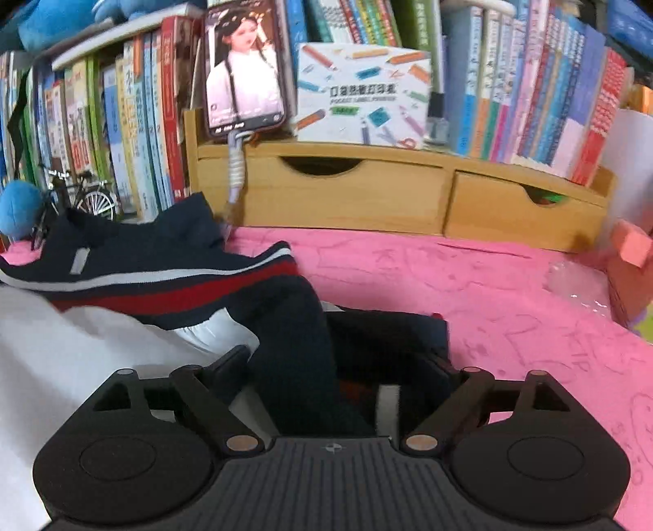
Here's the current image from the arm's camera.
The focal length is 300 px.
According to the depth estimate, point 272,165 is 248 millimetres from the camera.
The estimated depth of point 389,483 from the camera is 45 millimetres.
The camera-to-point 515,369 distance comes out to 163 millimetres.
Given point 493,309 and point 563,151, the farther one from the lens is point 563,151.
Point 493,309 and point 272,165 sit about 215 millimetres from each other.
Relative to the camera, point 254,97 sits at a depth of 230 millimetres.
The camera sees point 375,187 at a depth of 262 millimetres.
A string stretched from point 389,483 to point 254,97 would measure 283 millimetres.
